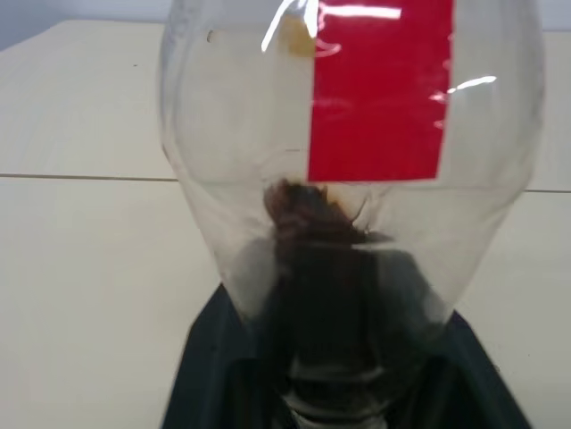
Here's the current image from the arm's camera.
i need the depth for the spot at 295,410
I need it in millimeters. roughly 67 millimeters
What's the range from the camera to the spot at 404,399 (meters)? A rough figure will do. roughly 0.07 meters
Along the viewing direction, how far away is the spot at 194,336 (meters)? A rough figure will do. roughly 0.07 meters
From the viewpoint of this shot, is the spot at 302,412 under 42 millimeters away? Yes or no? no
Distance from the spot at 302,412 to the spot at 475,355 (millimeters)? roughly 35 millimeters
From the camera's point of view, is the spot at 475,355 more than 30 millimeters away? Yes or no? yes
